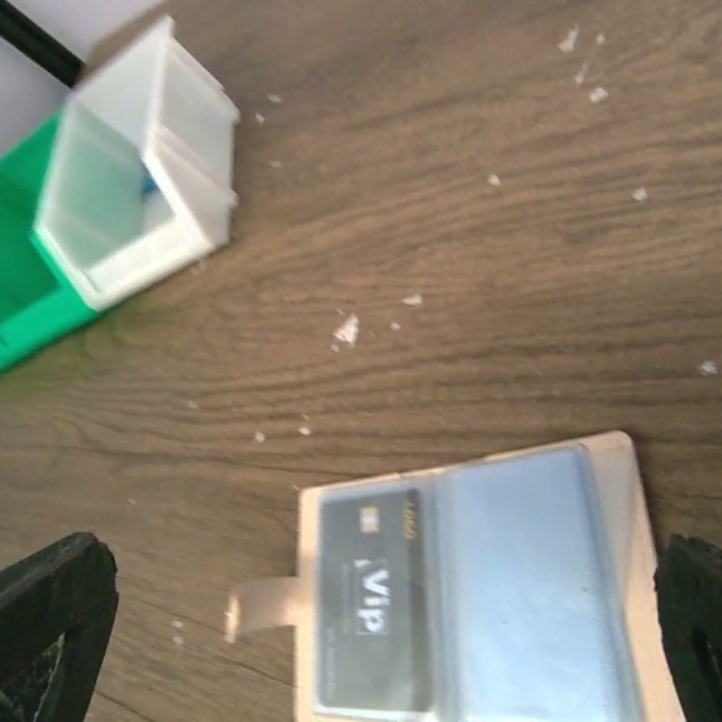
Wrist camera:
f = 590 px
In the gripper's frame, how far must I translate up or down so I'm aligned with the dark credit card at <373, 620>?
13.2 cm down
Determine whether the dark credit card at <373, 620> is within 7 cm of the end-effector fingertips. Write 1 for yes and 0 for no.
0
